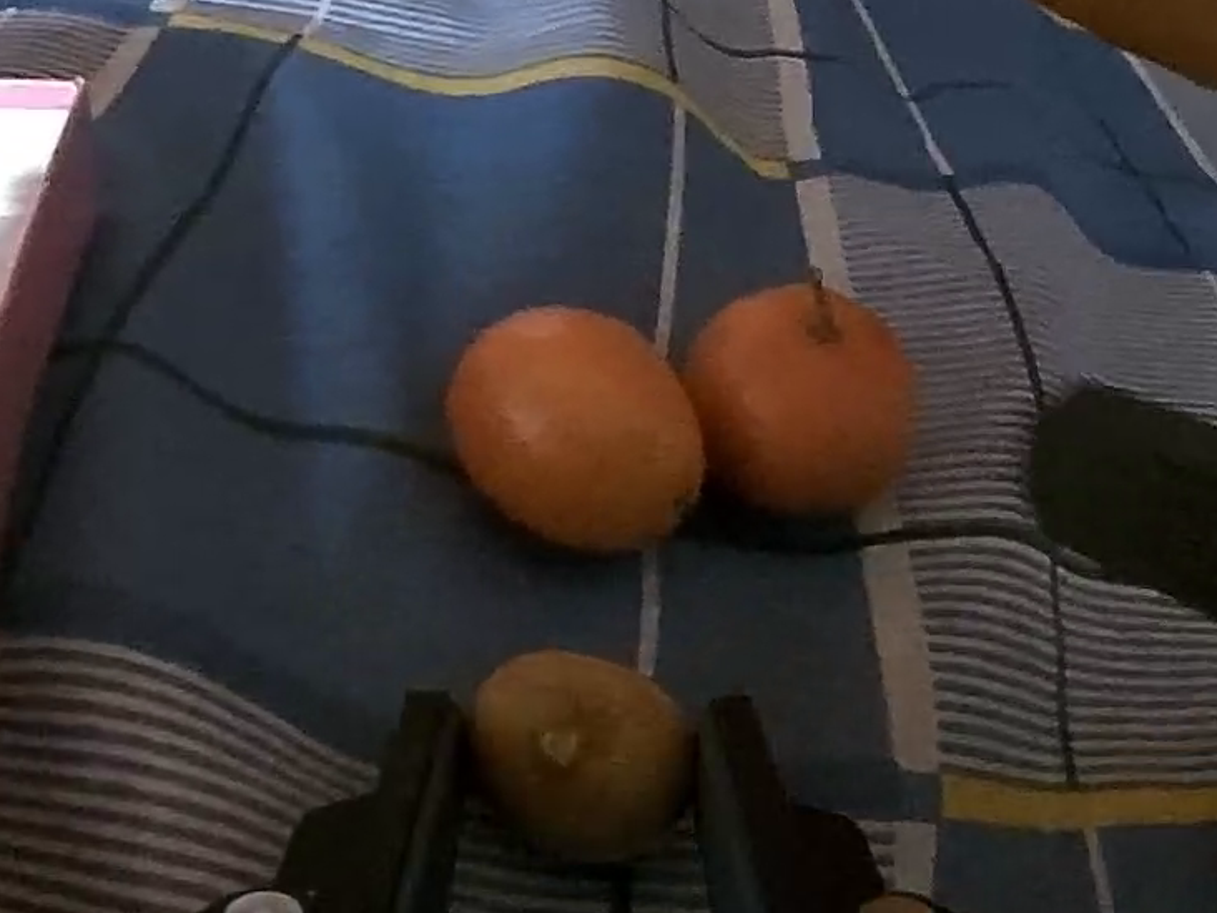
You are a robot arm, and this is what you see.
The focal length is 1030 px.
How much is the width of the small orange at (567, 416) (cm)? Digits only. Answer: 3.9
